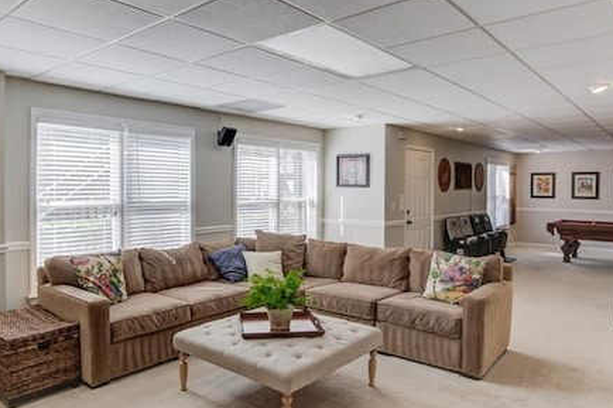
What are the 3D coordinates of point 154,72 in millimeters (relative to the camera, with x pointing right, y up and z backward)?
(-1247, 1085, -3692)

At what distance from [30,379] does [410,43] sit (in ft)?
10.9

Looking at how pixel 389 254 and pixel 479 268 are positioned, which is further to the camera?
pixel 389 254

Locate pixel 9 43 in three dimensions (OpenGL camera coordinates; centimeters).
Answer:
(-194, 106, -294)

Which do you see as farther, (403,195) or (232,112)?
(403,195)

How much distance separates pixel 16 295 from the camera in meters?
4.01

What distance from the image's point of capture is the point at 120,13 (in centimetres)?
242

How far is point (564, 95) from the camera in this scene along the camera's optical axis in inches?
168

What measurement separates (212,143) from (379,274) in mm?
2602

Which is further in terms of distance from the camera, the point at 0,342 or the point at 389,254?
the point at 389,254

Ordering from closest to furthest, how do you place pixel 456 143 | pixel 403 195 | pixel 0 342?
pixel 0 342
pixel 403 195
pixel 456 143

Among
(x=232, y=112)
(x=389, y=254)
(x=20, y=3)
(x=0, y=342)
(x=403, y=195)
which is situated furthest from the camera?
(x=403, y=195)

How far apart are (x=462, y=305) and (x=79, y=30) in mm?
3252

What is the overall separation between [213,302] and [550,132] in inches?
232

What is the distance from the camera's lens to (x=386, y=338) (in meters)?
3.80

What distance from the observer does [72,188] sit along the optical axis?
169 inches

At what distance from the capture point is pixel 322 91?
4301 millimetres

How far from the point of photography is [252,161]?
607 cm

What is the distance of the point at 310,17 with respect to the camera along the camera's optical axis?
2.43 metres

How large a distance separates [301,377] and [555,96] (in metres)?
3.66

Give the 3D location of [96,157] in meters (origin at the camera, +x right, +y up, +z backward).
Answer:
(-2.08, 0.47, -4.49)

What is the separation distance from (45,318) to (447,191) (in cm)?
670

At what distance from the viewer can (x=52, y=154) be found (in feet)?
13.7
